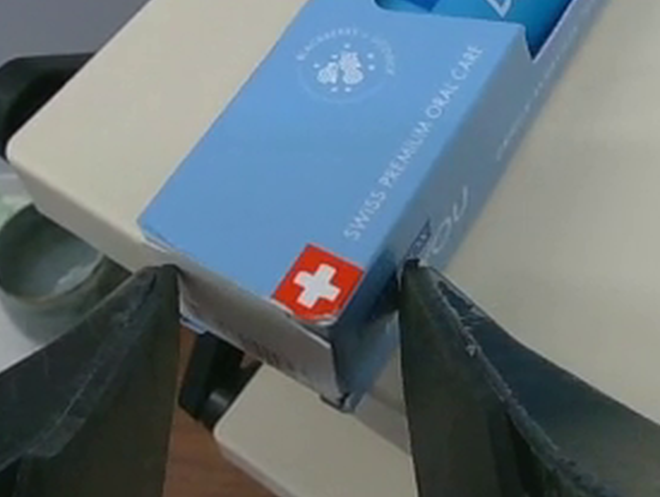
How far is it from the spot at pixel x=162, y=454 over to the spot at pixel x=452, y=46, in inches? Approximately 3.2 inches.
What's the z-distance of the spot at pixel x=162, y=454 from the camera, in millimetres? Approximately 132 millimetres.
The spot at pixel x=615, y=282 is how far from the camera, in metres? Approximately 0.166 metres.
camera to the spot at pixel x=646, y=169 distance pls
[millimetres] Approximately 177 millimetres.
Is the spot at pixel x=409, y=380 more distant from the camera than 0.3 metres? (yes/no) No.
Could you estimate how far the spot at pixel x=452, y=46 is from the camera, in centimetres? Approximately 15.9 centimetres.
